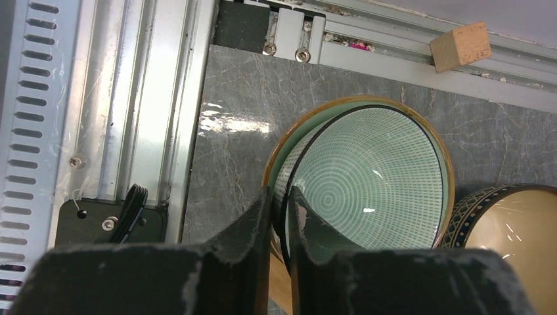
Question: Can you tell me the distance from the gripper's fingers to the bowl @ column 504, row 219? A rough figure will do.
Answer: About 21 centimetres.

